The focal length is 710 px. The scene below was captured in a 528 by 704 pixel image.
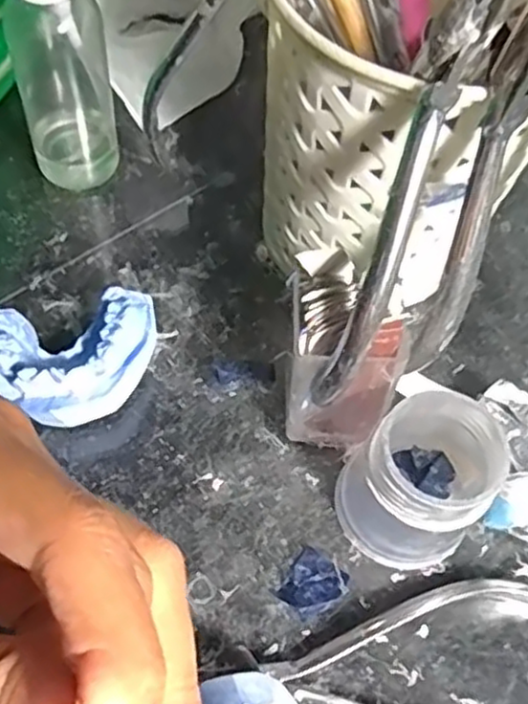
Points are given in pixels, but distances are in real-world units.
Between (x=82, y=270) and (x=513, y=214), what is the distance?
181 millimetres

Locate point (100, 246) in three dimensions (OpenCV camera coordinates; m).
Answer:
(-0.067, -0.042, 0.290)

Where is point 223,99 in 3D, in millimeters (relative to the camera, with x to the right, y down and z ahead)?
(-20, -113, 337)

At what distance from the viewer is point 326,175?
229 millimetres

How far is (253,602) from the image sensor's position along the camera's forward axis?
0.223 metres

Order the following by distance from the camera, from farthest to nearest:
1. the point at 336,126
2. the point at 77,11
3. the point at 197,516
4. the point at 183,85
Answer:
the point at 183,85 → the point at 77,11 → the point at 197,516 → the point at 336,126

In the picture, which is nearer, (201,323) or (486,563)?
(486,563)

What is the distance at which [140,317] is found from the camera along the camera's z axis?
0.822 feet

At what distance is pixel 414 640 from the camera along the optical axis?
222mm

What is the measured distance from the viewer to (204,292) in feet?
0.928

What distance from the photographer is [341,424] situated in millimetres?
244

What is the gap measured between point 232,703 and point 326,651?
0.050m

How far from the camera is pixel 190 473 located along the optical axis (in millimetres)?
244

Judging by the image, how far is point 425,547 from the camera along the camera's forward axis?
22.9 cm

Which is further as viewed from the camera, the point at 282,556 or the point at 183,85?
the point at 183,85

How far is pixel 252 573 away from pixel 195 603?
0.83 inches

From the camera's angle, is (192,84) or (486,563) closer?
(486,563)

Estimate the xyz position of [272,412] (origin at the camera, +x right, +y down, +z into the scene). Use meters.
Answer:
(0.002, 0.023, 0.259)

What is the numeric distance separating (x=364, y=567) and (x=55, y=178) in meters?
0.202

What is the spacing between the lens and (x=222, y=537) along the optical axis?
0.234 metres

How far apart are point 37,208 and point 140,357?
0.092 m

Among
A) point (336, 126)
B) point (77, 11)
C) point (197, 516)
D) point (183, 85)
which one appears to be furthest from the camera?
point (183, 85)
